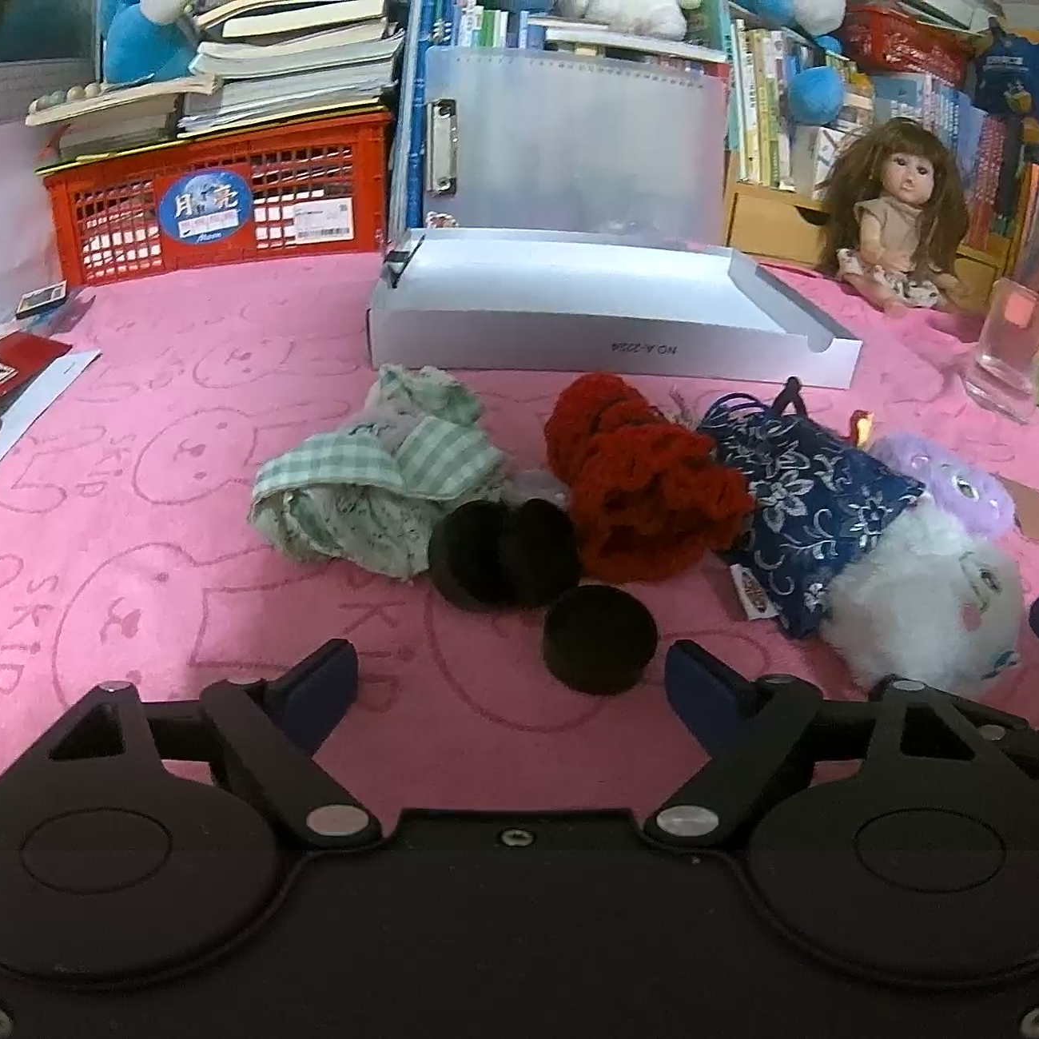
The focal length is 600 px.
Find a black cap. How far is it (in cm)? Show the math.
Location: (600, 636)
Edge pixels: (549, 612), (645, 666)
Size in the image = √((645 − 549)² + (666 − 612)²) = 110 px
Actual size ≈ 3.2 cm
Depth = focal length × actual size / size in the image = 600 × 3.2 / 110 = 17.5 cm
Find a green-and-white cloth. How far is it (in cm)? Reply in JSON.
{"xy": [365, 492], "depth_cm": 17.0}
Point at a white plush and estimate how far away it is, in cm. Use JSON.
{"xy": [929, 607], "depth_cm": 14.1}
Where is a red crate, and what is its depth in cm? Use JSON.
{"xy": [112, 236], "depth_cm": 47.5}
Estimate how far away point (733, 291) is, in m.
0.47
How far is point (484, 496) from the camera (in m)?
0.17
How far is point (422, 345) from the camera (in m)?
0.30
